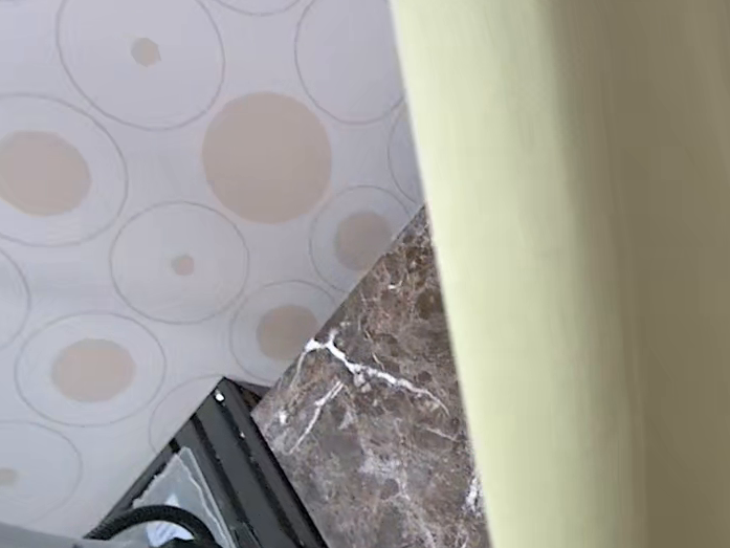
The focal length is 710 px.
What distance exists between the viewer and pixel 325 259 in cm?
74.5

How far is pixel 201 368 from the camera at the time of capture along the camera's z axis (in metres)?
0.741

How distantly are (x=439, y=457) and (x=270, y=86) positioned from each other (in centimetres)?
32.5

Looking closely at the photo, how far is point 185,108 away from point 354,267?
194 millimetres

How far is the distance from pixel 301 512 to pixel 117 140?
295 mm

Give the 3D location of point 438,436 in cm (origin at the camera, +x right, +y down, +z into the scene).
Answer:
(5.3, 11.2, 53.0)

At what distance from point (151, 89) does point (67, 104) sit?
0.054 metres

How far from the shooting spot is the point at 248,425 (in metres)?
0.689

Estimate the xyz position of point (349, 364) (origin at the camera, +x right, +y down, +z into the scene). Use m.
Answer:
(-0.010, 0.073, 0.640)

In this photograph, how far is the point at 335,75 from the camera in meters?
0.685

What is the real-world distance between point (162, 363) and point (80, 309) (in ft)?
0.253

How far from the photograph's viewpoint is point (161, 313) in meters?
0.709

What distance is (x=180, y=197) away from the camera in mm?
677

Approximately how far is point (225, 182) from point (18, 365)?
20.8cm

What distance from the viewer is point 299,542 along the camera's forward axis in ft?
1.868

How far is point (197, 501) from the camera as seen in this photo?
68.1 centimetres

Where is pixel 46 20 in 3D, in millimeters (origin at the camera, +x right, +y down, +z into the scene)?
(-192, -150, 604)

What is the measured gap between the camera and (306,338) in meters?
0.769
